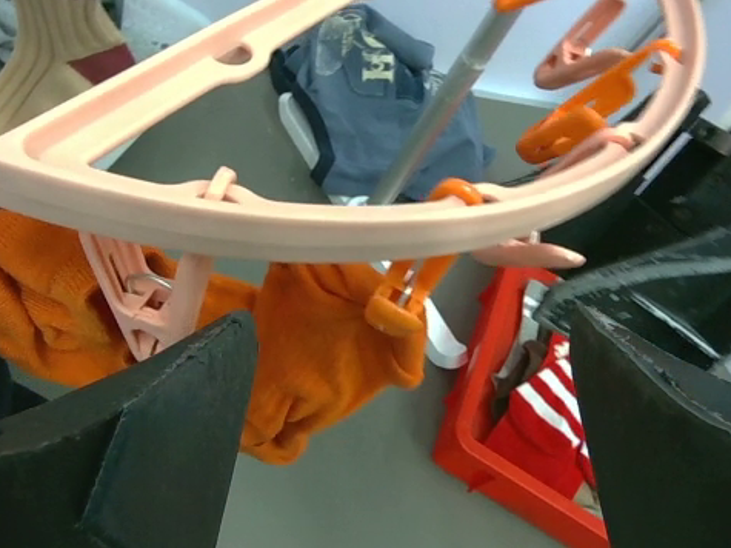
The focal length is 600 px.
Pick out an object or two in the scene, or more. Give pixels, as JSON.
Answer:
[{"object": "orange peg", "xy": [407, 297]}]

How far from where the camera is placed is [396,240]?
14.5cm

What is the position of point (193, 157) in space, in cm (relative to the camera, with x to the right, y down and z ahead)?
(-17.9, -12.1, 63.2)

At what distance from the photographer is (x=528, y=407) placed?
0.591m

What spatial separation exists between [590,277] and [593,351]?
2.69 inches

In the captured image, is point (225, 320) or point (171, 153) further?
point (171, 153)

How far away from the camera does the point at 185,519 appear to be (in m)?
0.108

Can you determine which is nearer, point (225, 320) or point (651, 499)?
point (651, 499)

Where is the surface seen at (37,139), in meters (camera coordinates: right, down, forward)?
(-0.071, -0.029, 0.133)

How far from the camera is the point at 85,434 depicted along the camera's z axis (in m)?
0.078

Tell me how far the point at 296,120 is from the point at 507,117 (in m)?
0.399

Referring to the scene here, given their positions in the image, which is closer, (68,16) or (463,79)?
(68,16)

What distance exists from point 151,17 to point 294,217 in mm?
560

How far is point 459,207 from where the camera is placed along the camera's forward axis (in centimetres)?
15.0

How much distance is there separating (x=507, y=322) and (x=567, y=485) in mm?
188

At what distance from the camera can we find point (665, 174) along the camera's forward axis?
10.19 inches

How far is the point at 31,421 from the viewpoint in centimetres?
8.7

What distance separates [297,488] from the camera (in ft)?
1.639
